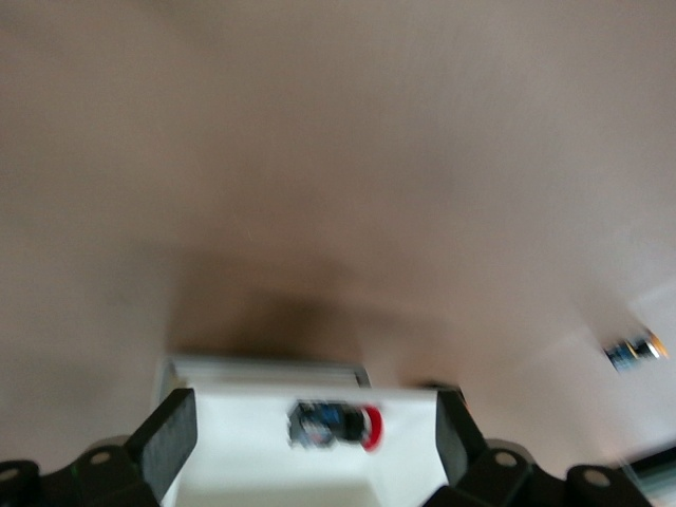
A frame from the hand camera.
1. What is the depth value of point (544, 456) (cm)?
103.4
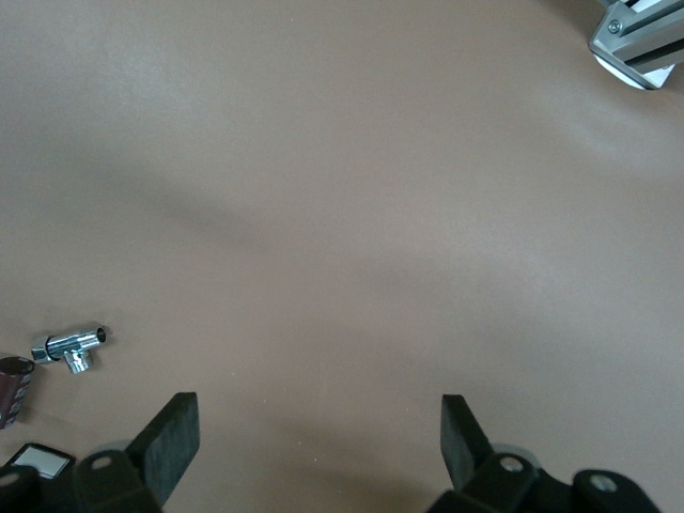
2. What is the depth value of point (284, 239) (cm)?
39.1
